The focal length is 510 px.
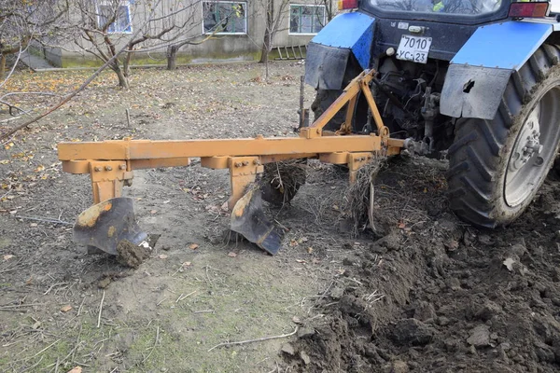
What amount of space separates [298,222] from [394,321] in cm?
134

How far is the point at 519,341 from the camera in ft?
9.34

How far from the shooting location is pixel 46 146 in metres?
6.39

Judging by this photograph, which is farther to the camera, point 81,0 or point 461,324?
point 81,0

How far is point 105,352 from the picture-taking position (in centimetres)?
273

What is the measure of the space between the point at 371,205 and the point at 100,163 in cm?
201

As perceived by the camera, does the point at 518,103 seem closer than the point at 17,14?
Yes

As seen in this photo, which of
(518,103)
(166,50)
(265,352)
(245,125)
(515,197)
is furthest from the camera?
(166,50)

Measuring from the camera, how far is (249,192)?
372 centimetres

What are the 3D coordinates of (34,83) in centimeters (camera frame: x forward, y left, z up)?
(1106, 532, 223)

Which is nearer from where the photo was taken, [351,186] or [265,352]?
[265,352]

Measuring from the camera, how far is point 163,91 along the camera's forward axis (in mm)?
10180

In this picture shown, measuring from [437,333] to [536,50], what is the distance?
221 centimetres

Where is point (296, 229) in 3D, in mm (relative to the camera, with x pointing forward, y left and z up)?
(4172, -133, -354)

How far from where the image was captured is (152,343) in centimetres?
279

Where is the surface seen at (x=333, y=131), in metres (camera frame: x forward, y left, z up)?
(4.64, -0.49, 0.50)

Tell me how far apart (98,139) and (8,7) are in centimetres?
197

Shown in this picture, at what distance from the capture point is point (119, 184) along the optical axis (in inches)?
134

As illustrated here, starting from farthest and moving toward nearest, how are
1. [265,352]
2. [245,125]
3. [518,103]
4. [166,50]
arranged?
1. [166,50]
2. [245,125]
3. [518,103]
4. [265,352]

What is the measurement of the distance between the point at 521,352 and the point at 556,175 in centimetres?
309

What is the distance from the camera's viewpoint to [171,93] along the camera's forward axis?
10.0m

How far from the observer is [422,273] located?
3695 millimetres

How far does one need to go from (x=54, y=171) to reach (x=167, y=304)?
3.18 metres
